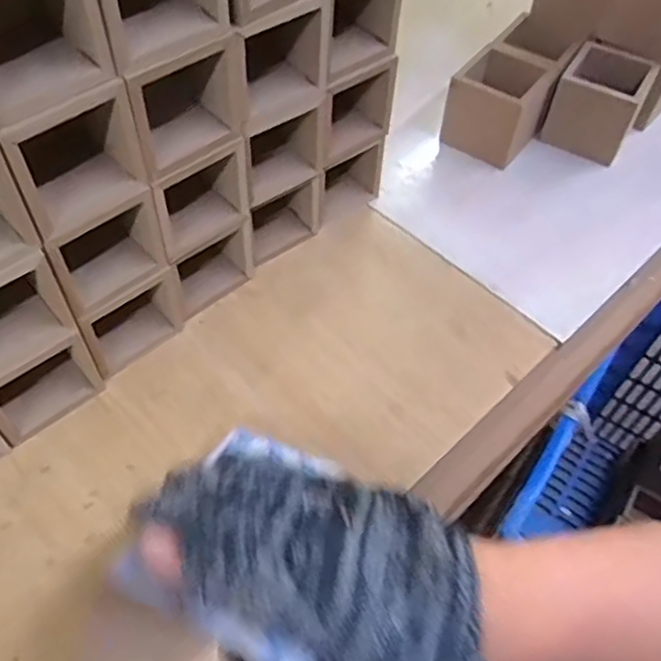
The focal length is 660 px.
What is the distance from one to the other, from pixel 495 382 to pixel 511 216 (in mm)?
151

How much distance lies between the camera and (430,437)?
0.393 meters

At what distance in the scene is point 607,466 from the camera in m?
1.162

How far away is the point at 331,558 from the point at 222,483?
6.1 cm

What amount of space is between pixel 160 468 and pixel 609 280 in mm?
325

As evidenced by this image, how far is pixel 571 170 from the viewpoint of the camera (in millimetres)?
533

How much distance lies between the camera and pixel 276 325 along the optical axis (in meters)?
0.434

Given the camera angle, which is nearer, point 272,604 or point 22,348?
point 272,604

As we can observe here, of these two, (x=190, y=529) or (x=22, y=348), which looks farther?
(x=22, y=348)

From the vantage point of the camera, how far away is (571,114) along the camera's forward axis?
20.51 inches

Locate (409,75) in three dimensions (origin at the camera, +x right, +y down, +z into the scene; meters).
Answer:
(0.091, -0.294, 0.756)

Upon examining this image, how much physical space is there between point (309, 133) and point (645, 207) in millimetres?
282

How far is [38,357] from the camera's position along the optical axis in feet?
1.143

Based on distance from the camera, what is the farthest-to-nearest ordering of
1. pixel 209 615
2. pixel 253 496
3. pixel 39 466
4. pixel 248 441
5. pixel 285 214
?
pixel 285 214 → pixel 39 466 → pixel 248 441 → pixel 253 496 → pixel 209 615

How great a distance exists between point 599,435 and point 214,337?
90.5 cm

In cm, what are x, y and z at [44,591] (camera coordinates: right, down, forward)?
(-14.6, 13.3, 33.4)

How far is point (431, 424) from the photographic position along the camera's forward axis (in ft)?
1.303

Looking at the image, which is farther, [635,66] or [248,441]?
[635,66]

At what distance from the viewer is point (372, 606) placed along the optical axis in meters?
0.253

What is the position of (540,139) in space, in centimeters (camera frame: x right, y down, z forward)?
(17.5, -16.0, 55.2)

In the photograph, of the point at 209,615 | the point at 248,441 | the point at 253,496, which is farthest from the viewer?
the point at 248,441

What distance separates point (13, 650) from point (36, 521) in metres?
0.063

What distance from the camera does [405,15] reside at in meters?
0.728
